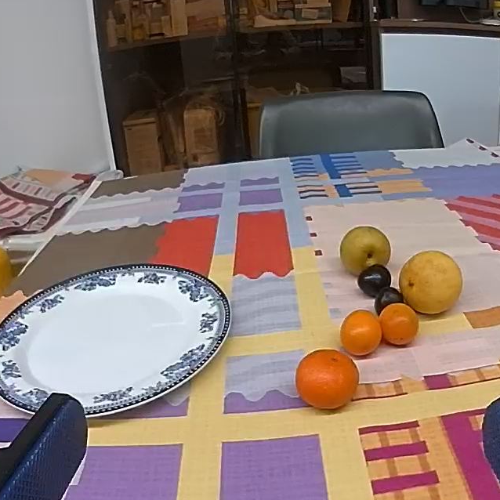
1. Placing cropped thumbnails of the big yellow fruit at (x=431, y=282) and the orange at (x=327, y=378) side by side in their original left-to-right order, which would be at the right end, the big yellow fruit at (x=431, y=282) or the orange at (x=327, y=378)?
the big yellow fruit
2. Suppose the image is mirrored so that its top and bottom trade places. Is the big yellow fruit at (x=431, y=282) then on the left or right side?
right
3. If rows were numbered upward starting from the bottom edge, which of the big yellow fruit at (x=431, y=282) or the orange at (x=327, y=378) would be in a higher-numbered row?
the big yellow fruit
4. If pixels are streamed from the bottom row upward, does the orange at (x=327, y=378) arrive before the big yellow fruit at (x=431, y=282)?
yes
